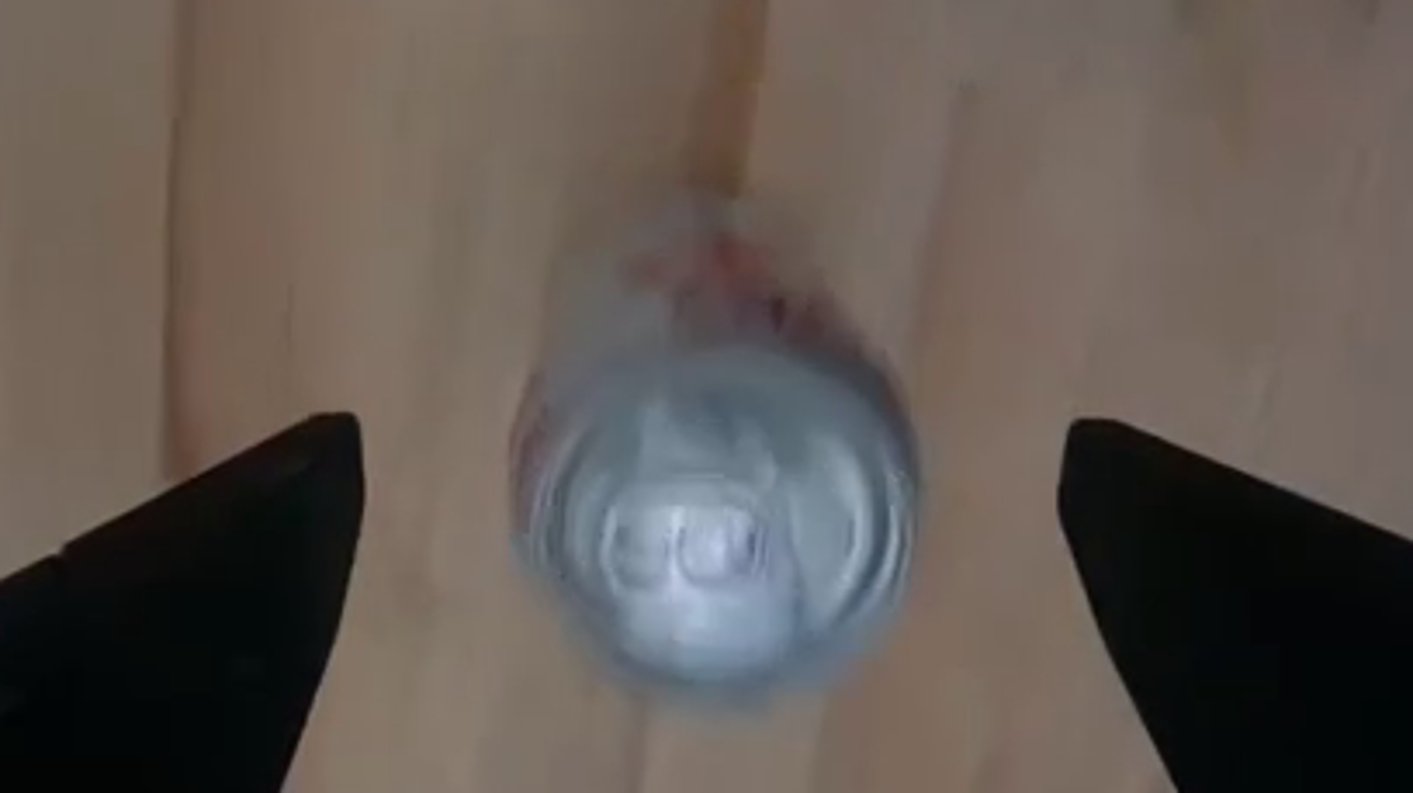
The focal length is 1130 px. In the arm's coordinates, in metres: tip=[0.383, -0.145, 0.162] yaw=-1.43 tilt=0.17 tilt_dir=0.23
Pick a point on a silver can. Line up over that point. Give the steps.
Silver can: pixel (711, 510)
Spot straight below the gripper: (700, 359)
Gap right in the picture: about 0.001 m
Gap up in the picture: about -0.021 m
Picture right, in the arm's axes = (cos(yaw), sin(yaw)) = (cos(-1.43), sin(-1.43)) = (0.140, -0.990)
Picture up, in the arm's axes = (-sin(yaw), cos(yaw)) = (0.990, 0.140)
Move = gap right * picture right + gap up * picture up = 0.001 * (0.140, -0.990) + (-0.021) * (0.990, 0.140) = (-0.021, -0.004) m
Goal = tip + move = (0.383, -0.145) + (-0.021, -0.004) = (0.362, -0.149) m
Length of the move = sqrt((-0.021)^2 + (-0.004)^2) = 0.021 m
Lined up before moving (within 0.02 m)? 0.021 >= 0.02, so no
